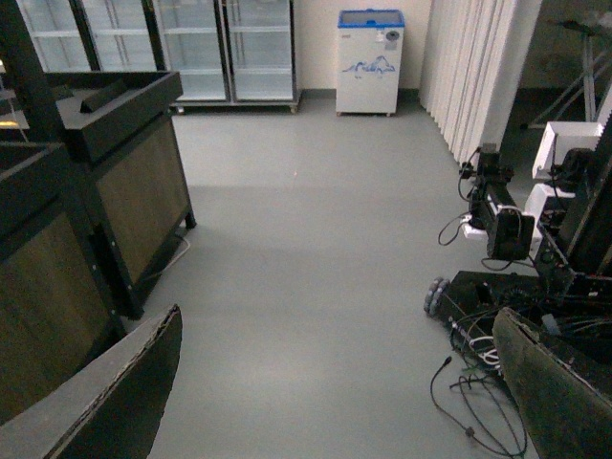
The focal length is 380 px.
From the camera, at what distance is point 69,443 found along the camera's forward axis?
2.37 inches

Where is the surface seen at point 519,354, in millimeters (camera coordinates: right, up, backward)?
(51, -29, -89)

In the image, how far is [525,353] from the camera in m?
0.087

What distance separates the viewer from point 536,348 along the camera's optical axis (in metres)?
0.083

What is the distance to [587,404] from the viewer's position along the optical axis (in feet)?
0.234

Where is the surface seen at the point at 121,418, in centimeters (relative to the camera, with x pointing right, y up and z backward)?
(-3.6, -3.6, -7.4)

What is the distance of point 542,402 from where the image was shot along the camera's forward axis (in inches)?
3.26

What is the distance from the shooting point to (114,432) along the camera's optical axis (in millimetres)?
72

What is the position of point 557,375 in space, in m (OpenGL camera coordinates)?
(0.052, -0.029, -0.078)

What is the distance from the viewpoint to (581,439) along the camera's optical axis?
0.073 meters

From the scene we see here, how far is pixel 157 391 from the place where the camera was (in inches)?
3.41

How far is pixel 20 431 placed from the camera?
60 mm
